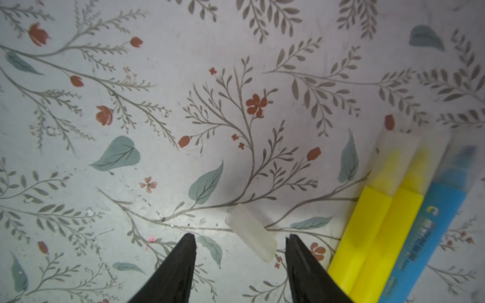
* **fingertips to the whitish translucent pen cap at <398, 144> along approach axis:** 1.5 inches
* **the whitish translucent pen cap at <398, 144> vertical alignment error from the gripper axis, hand camera:** Up: 1.6 inches
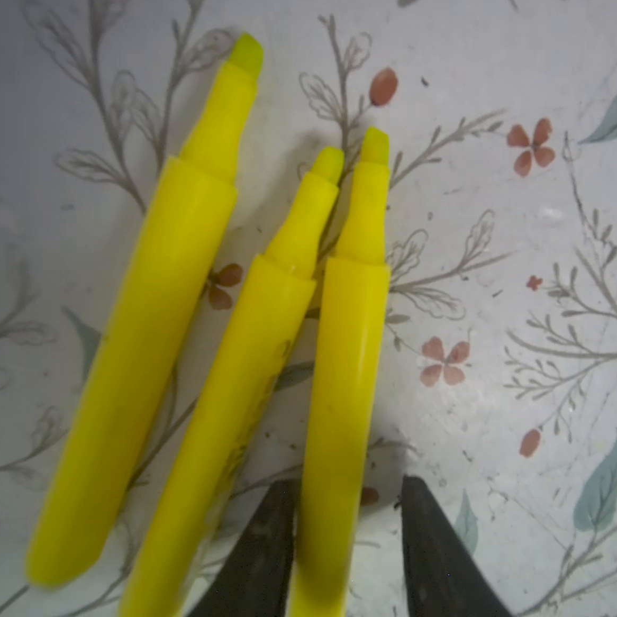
* **fingertips to the yellow pen at <196, 192> along approach axis:** 0.4 inches
* **the yellow pen at <196, 192> vertical alignment error from the gripper axis, hand camera:** Up: 2.9 inches
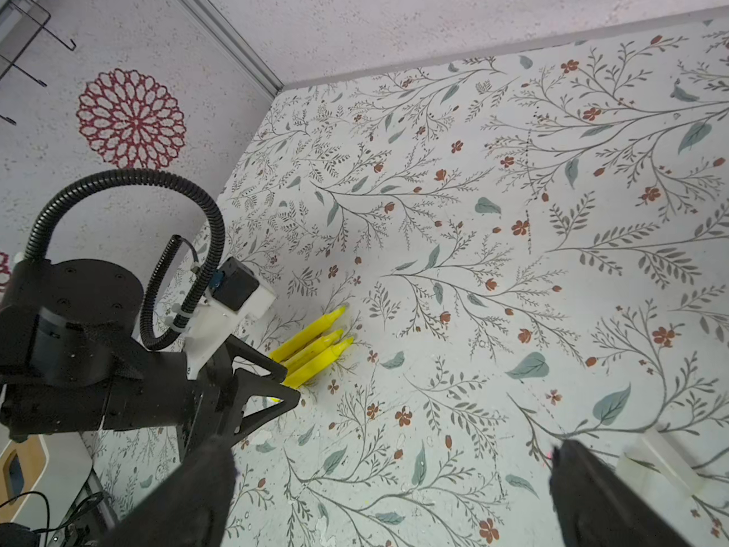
* **fingertips to the yellow pen at <321, 325> along approach axis:** 11.5 inches
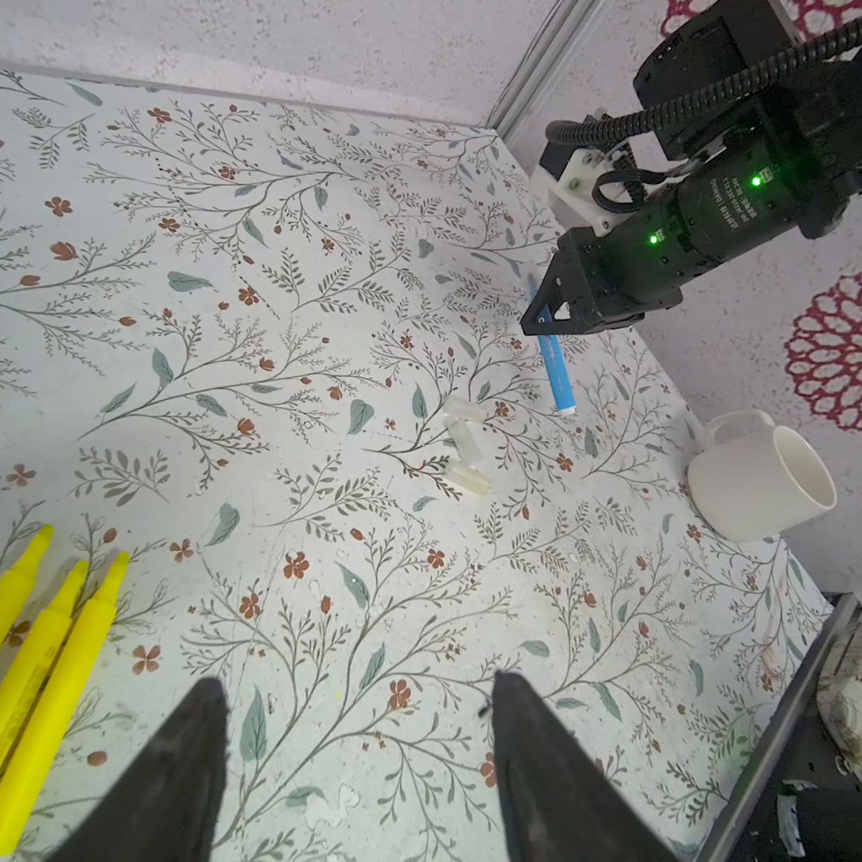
* **fingertips to the blue pen at <552, 354> along approach axis:** 13.3 inches
